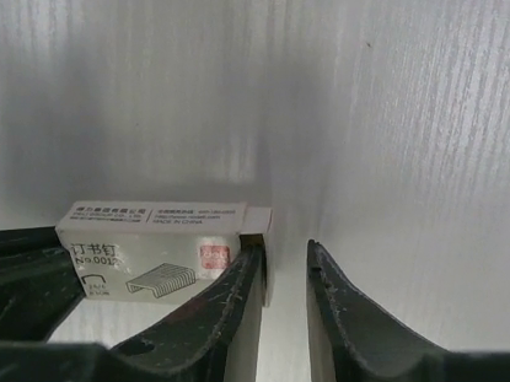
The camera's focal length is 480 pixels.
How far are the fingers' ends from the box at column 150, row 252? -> 40 millimetres, roughly.
